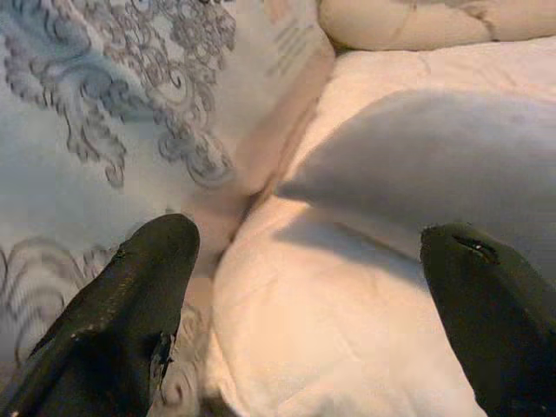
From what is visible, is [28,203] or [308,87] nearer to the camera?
[28,203]

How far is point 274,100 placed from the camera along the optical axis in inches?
24.73

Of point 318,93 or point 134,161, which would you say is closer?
point 134,161

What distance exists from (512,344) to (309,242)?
1.141ft

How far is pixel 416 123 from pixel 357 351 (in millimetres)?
212

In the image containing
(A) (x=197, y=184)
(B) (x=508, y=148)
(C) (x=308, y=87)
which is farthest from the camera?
(C) (x=308, y=87)

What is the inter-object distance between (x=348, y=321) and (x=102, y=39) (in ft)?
1.06

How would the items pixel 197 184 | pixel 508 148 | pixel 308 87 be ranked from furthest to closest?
pixel 308 87 → pixel 197 184 → pixel 508 148

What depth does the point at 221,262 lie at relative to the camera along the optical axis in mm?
419

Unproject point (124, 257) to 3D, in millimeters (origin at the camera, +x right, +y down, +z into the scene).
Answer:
(-34, 10, 77)

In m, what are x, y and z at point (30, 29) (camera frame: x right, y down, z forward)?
(-0.161, -0.115, 0.226)

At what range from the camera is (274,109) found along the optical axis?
62.5cm

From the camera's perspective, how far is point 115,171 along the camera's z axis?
0.28m

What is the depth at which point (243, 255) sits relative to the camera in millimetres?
417

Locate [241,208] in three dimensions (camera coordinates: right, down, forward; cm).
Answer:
(-5.6, -0.1, 49.1)

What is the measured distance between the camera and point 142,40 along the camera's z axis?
327mm

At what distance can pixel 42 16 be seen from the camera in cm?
23.4

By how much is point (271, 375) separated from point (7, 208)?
0.781 feet

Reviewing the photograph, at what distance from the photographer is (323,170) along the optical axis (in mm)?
362

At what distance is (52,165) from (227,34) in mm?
340

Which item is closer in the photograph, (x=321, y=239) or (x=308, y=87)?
(x=321, y=239)

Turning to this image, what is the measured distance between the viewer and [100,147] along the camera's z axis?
267mm

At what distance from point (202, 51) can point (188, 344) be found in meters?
0.33
